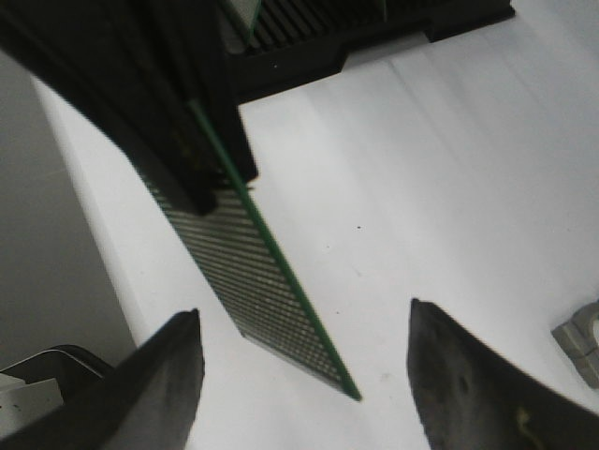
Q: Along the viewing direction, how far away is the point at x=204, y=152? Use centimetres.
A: Around 9.0 cm.
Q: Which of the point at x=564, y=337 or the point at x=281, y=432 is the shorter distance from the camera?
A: The point at x=281, y=432, it seems.
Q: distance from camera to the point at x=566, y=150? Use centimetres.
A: I'd estimate 33.9 cm.
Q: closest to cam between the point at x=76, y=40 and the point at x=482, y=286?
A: The point at x=76, y=40 is in front.
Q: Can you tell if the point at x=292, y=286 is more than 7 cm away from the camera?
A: yes
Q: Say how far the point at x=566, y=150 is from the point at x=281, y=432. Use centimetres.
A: That's roughly 27.8 cm.
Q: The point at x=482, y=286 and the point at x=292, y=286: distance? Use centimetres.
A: Around 21.3 cm, point to point.
